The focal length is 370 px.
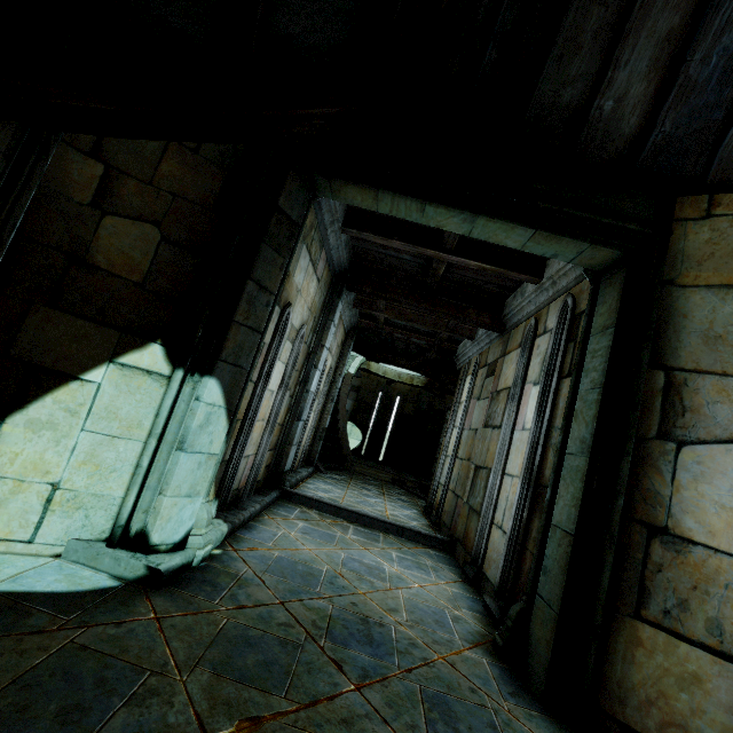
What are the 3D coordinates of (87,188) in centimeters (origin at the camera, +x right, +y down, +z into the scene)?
(-207, -132, 272)

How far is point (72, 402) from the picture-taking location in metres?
2.69

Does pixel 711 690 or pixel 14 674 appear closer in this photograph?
pixel 14 674

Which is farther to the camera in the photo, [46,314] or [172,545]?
[172,545]

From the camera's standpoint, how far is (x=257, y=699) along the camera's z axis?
1945mm

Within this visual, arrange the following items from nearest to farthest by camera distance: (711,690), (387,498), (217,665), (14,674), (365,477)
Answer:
(14,674), (217,665), (711,690), (387,498), (365,477)

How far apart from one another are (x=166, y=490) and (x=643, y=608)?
3520 mm

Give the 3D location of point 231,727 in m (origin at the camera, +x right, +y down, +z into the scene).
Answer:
(-0.64, 1.71, 1.74)

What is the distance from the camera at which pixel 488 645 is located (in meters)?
3.28

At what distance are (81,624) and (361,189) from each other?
3737 mm

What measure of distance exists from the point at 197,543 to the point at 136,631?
3.23 feet

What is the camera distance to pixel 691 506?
2539 millimetres

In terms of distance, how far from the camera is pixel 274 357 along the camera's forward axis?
14.6 feet

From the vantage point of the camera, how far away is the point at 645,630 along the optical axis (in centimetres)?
247

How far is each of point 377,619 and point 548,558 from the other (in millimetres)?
1537

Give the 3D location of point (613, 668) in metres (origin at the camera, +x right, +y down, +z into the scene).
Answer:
(1.68, 2.06, 2.50)

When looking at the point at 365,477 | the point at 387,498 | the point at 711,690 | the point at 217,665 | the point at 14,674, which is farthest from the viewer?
the point at 365,477

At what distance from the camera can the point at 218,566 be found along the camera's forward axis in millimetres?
3221

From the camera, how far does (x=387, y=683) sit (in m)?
2.38

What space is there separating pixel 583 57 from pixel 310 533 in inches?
209

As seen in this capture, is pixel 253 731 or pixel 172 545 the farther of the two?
pixel 172 545

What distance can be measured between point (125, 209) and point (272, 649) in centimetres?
333

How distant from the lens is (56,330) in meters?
2.64
